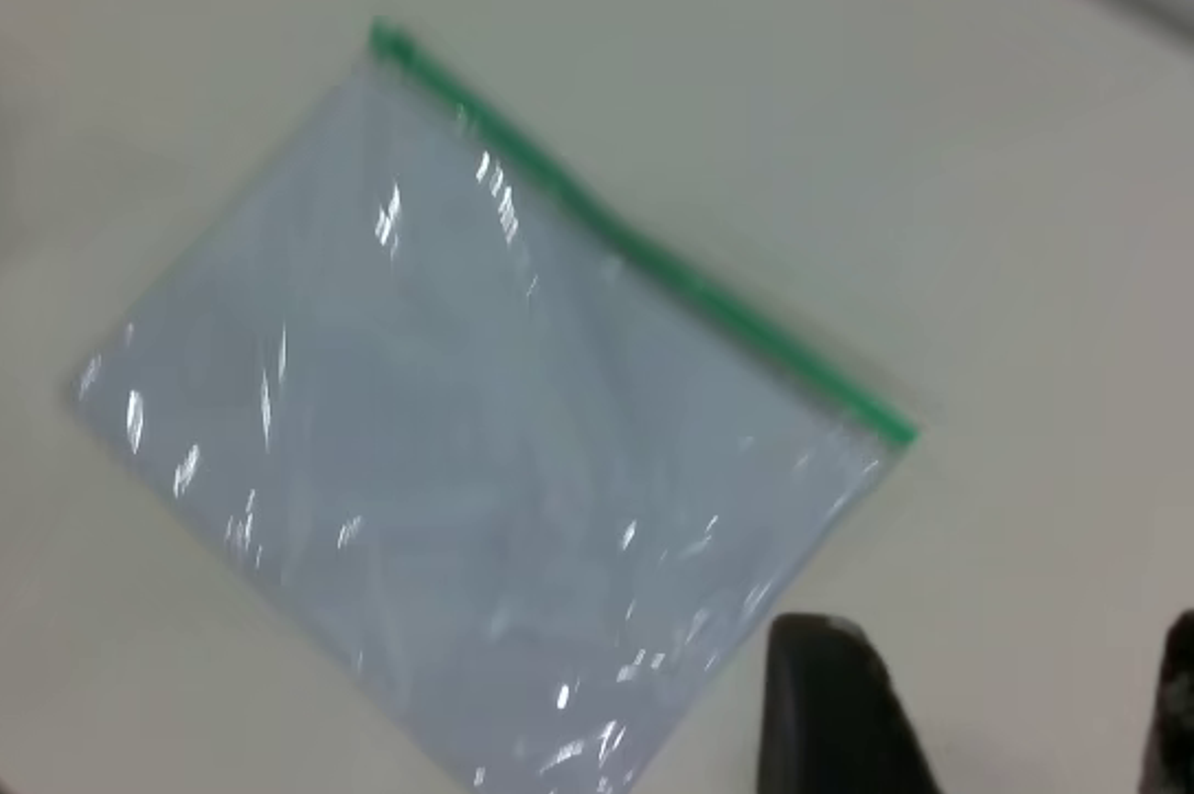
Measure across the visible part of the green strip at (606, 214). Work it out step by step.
Physical span ≈ 31.4 cm
Edges: (371, 34), (905, 444)
Span in the image = √((905 - 371)² + (444 - 34)²) = 673 px
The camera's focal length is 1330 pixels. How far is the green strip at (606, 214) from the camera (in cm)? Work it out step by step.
Distance = focal length · physical span / span in the image = 1330 · 31.4 / 673 = 62.1 cm
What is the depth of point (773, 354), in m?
0.59
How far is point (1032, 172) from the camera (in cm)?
58.9
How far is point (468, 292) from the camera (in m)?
0.61
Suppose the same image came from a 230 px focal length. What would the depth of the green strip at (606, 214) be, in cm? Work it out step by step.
Distance = focal length · physical span / span in the image = 230 · 31.4 / 673 = 10.7 cm
